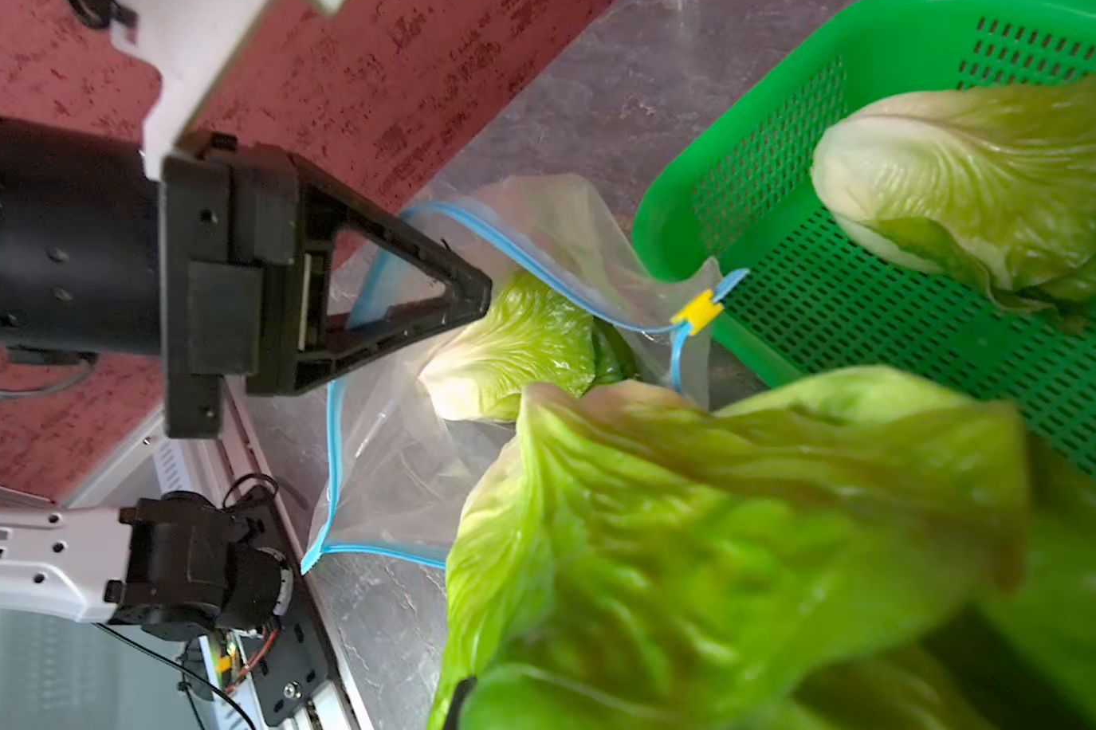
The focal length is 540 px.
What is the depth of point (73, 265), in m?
0.132
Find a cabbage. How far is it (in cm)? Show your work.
Position in the image: (1019, 190)
Edge pixels: (1015, 85), (1037, 310)
Size in pixels = √((1037 - 1015)² + (310 - 85)²) = 226 px
Actual size ≈ 12.0 cm
Depth = focal length × actual size / size in pixels = 540 × 12.0 / 226 = 28.7 cm
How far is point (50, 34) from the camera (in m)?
0.421
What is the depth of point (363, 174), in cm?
62.8
